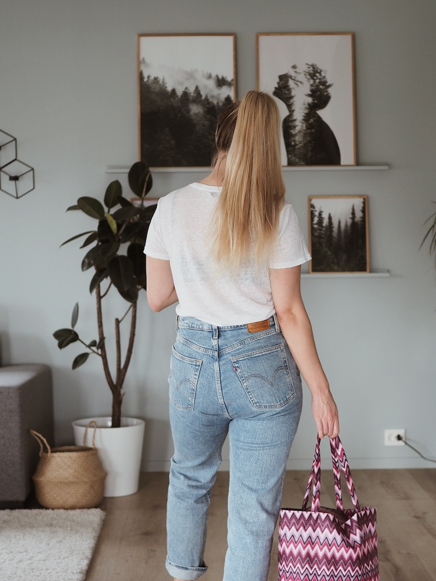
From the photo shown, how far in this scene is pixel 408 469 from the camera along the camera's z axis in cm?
374

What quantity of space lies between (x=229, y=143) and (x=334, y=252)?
6.68 ft

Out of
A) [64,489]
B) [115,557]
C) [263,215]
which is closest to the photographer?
[263,215]

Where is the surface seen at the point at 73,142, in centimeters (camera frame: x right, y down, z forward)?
(-75, -76, 373)

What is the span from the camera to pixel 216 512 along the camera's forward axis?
3.11 metres

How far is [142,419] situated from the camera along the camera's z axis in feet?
12.5

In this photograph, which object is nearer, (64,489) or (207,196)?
(207,196)

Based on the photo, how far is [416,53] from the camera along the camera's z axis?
371 cm

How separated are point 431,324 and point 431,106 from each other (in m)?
1.13

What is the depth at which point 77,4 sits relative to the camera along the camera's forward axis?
3.69 m

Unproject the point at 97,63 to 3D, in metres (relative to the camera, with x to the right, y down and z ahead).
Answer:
(-0.62, -1.16, 3.70)

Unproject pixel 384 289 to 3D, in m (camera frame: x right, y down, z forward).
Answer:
(0.87, 0.00, 3.78)

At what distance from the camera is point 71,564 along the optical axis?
2.54 m

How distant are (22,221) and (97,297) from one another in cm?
66

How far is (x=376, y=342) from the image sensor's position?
379 centimetres

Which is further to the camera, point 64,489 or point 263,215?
point 64,489

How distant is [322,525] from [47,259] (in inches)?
95.8

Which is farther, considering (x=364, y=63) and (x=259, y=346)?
(x=364, y=63)

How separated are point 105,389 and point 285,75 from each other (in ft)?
6.13

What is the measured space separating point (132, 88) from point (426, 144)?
5.06ft

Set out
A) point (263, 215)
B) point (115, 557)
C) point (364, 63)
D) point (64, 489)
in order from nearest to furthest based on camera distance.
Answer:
point (263, 215) → point (115, 557) → point (64, 489) → point (364, 63)

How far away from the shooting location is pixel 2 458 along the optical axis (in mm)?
3092

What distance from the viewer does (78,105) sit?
3.72m
